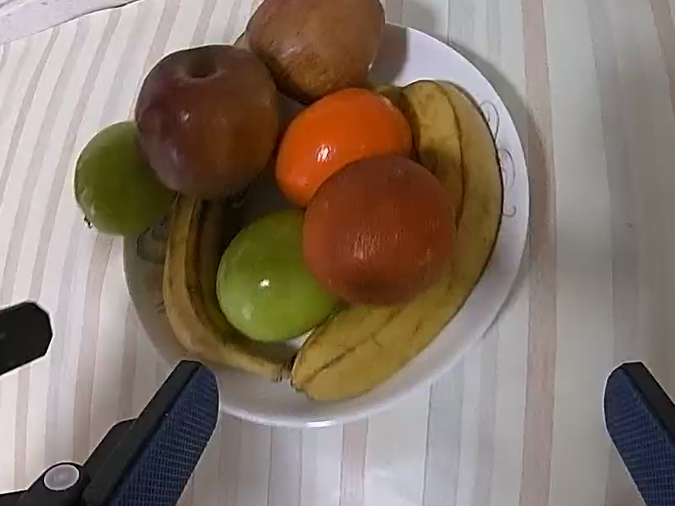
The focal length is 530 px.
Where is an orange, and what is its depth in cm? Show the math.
Position in the image: (353, 123)
Edges: (275, 171), (398, 110)
Apparent size = √((398 - 275)² + (171 - 110)²) = 137 px
True size ≈ 5.8 cm
Distance from the camera = focal length × true size / apparent size = 530 × 5.8 / 137 = 22.4 cm
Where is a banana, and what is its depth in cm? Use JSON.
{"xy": [198, 323], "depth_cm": 22.2}
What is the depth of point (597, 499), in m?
0.206
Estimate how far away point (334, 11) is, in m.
0.216
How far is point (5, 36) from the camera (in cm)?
38.2
